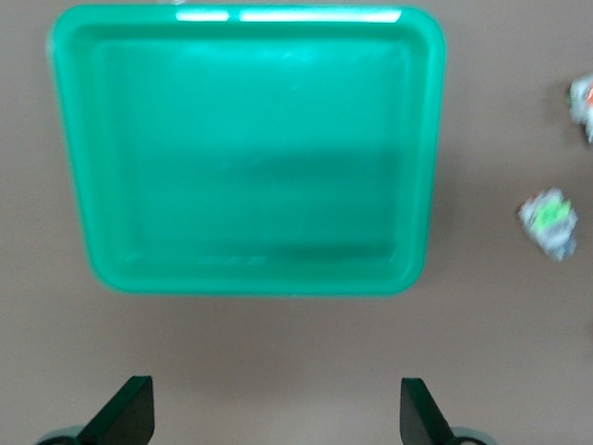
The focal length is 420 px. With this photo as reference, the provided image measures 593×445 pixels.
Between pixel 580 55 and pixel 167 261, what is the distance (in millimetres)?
446

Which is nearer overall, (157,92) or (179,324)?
(157,92)

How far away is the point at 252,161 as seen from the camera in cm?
41.2

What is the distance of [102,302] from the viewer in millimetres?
475

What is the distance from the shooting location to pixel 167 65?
0.382m

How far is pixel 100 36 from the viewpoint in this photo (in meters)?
0.365

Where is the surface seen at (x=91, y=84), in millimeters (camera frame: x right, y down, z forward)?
(-187, -126, 385)

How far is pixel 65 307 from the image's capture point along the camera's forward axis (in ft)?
1.571

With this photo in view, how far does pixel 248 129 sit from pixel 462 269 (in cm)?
26.9

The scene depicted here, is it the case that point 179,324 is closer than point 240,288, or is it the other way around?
point 240,288

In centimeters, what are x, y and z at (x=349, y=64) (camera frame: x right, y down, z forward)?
(4.8, -14.2, 37.6)

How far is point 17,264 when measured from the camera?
46.0 cm

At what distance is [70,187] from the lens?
0.428 m

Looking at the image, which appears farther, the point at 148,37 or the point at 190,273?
the point at 190,273

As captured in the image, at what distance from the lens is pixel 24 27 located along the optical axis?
37.4cm

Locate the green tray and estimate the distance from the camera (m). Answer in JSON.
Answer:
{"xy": [247, 279], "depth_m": 0.441}

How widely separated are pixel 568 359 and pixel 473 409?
129 millimetres

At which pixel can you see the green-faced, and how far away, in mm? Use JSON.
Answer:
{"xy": [547, 220], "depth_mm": 414}

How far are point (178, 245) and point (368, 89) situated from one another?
24.9 cm
